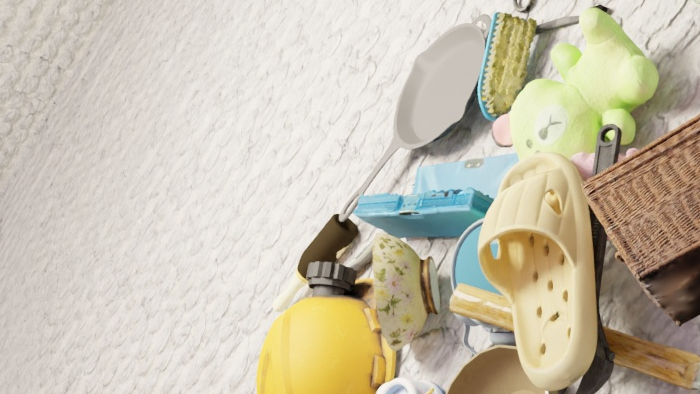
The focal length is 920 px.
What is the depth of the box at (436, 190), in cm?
114.4
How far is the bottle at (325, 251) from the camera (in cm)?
135.2
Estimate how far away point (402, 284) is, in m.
1.08
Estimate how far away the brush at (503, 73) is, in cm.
116.1
